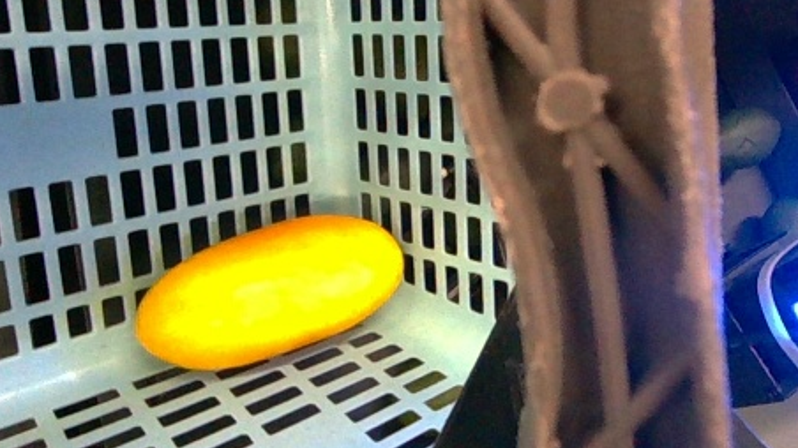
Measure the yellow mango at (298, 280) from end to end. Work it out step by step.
True size ~ 11.7 cm
Edges: (137, 337), (397, 246)
Size in the image = sqrt((397 - 137)**2 + (337 - 246)**2) = 275 px
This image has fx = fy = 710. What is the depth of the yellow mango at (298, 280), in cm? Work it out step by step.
Depth = focal length * true size / size in the image = 710 * 11.7 / 275 = 30.2 cm
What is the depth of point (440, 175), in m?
0.33
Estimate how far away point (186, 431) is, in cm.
27.2
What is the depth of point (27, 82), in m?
0.26
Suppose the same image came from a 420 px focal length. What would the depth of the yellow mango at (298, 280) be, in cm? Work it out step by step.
Depth = focal length * true size / size in the image = 420 * 11.7 / 275 = 17.9 cm
